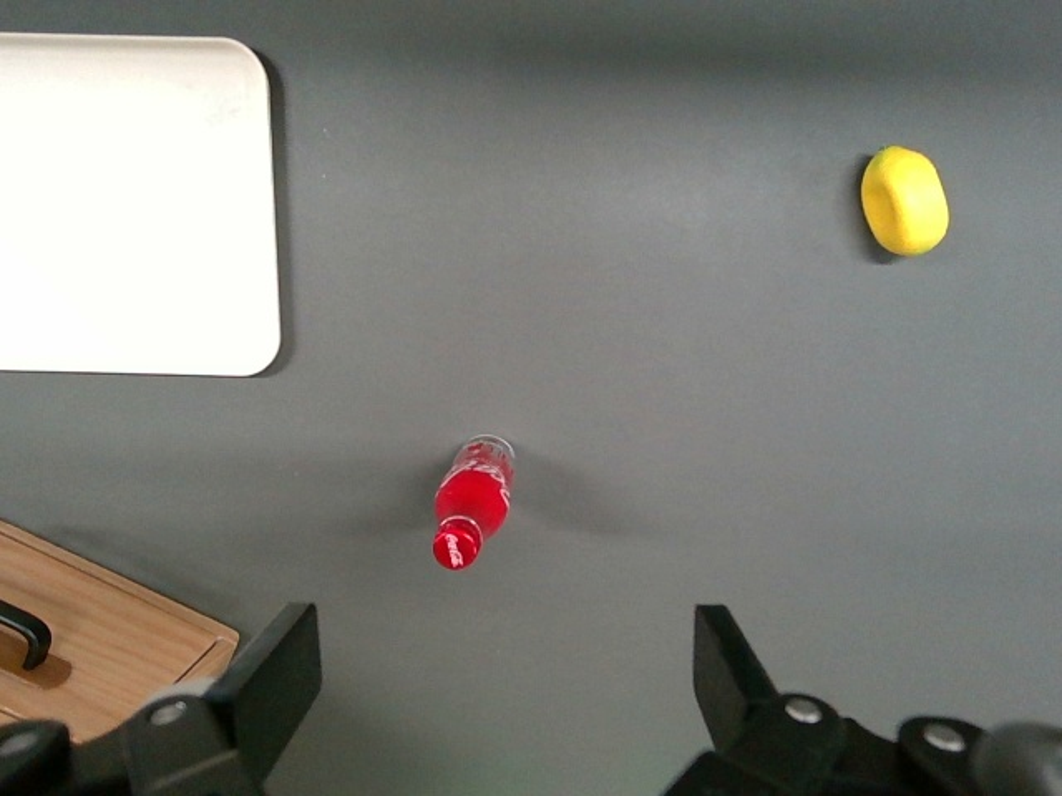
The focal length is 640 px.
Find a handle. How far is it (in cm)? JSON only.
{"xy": [42, 642], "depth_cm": 46.3}
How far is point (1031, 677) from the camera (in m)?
0.608
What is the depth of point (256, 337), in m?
0.552
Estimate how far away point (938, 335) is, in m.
0.549
